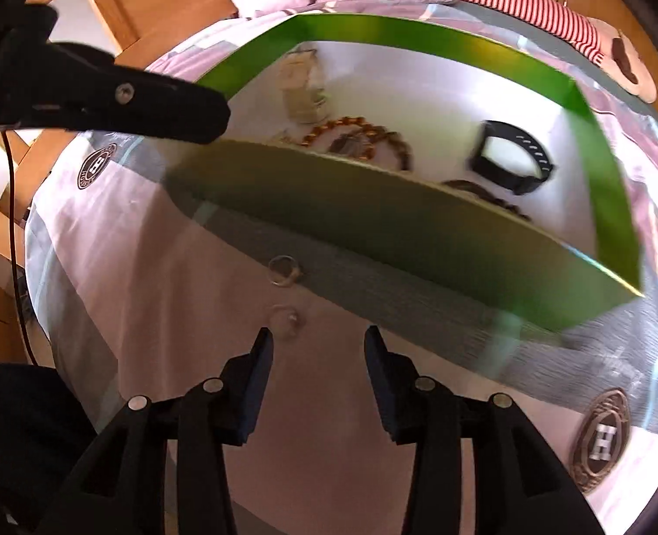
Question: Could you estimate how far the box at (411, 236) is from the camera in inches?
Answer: Approximately 4.3 inches

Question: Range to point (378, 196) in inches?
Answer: Approximately 3.7 inches

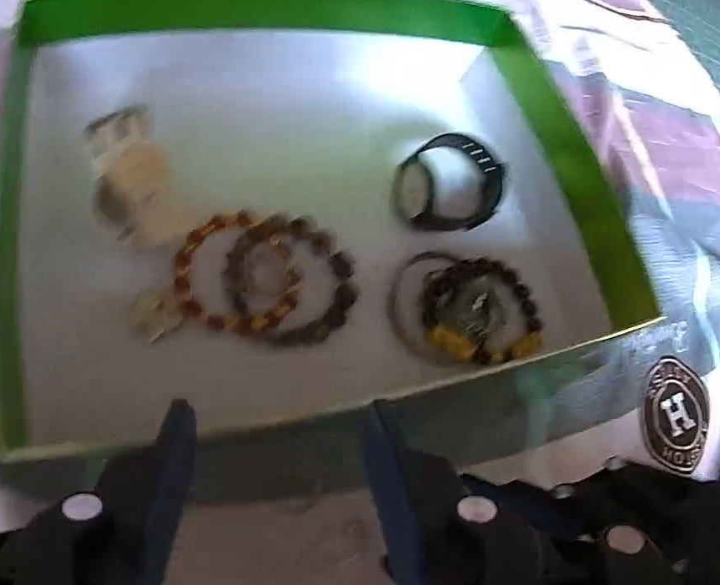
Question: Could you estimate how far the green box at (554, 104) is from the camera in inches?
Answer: Approximately 10.4 inches

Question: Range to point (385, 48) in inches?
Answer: Approximately 11.3 inches

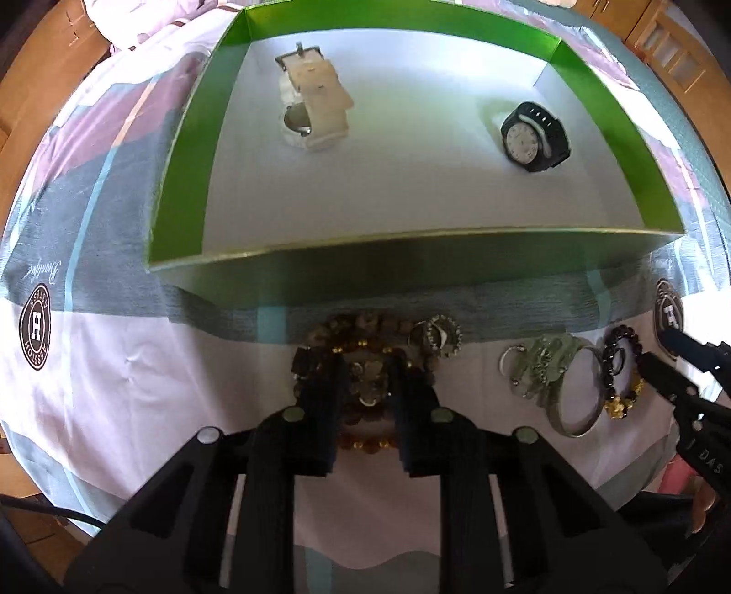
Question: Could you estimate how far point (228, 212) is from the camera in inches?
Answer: Approximately 5.2 inches

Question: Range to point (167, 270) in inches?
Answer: Approximately 2.6 inches

